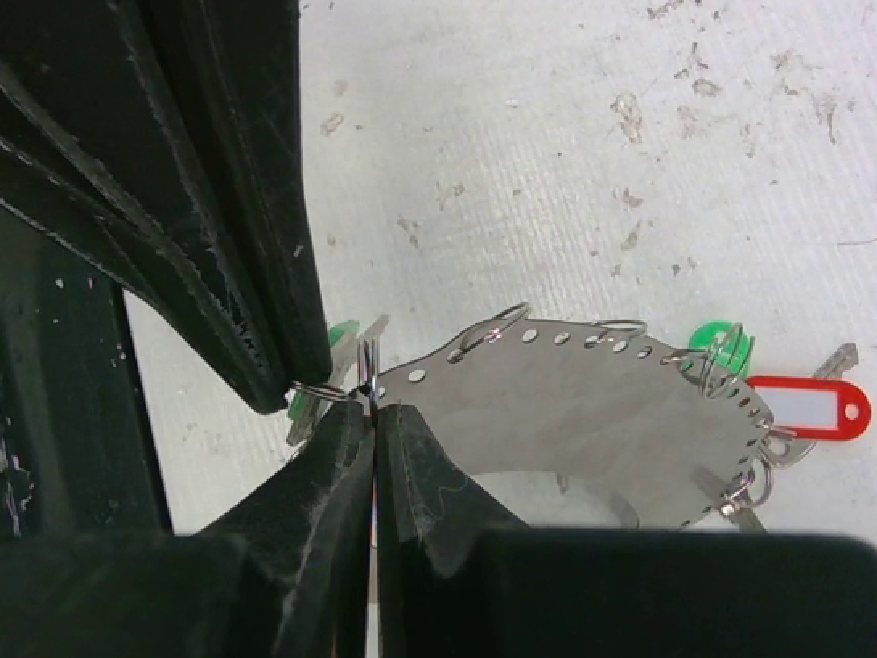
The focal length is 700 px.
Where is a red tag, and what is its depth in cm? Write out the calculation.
Location: (821, 406)
Opposite edges: (805, 438), (810, 379)
Apparent span = sqrt((810 - 805)^2 + (438 - 379)^2) = 59 px
True span: about 2.2 cm
Distance = focal length * true span / apparent span = 700 * 2.2 / 59 = 26.1 cm
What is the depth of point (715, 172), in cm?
27.5
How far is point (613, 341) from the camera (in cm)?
17.2
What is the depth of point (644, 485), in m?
0.23
